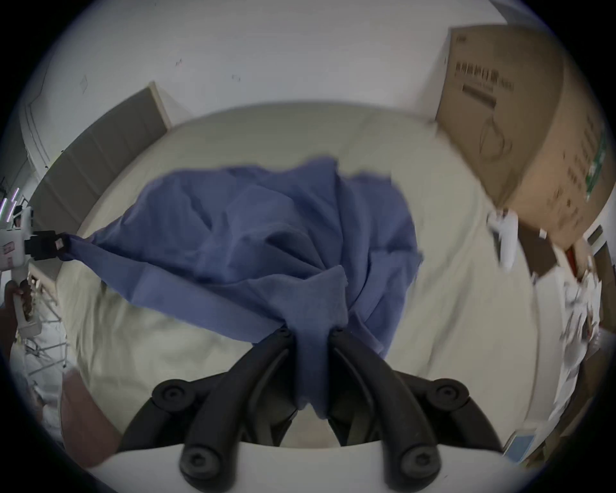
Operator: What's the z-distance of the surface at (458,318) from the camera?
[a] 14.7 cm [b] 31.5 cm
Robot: a
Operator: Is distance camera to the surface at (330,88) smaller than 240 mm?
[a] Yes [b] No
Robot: b
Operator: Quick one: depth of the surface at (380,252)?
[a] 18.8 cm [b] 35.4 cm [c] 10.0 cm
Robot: a
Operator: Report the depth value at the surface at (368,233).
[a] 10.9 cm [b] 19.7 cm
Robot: b
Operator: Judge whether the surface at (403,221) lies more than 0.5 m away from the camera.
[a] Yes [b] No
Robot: b
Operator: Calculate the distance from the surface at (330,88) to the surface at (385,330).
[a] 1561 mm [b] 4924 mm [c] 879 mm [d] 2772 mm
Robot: c
